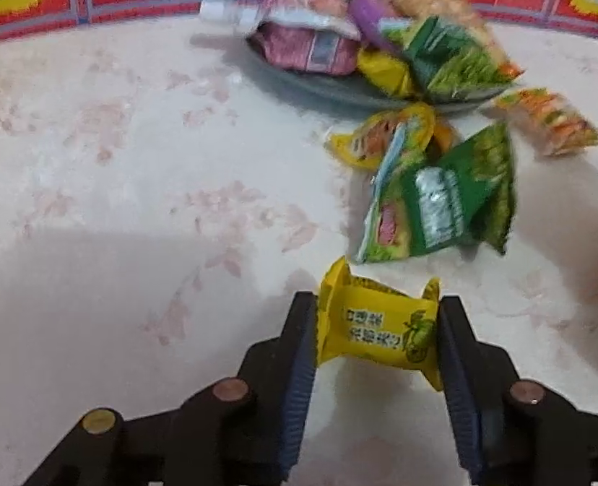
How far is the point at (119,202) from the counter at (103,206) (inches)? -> Going straight from the point at (119,202) to the counter at (103,206) covers 0.3 in.
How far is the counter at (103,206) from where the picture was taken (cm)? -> From the lens, the counter at (103,206) is about 17.2 cm away.
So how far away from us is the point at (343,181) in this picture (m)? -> The camera sees the point at (343,181) at a depth of 0.191 m.
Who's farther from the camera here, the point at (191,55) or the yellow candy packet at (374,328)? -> Comparing how far the point at (191,55) and the yellow candy packet at (374,328) are from the camera, the farther is the point at (191,55).
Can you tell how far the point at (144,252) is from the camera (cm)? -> From where the picture was taken, the point at (144,252) is about 15.9 cm away.
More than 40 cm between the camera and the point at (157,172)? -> No
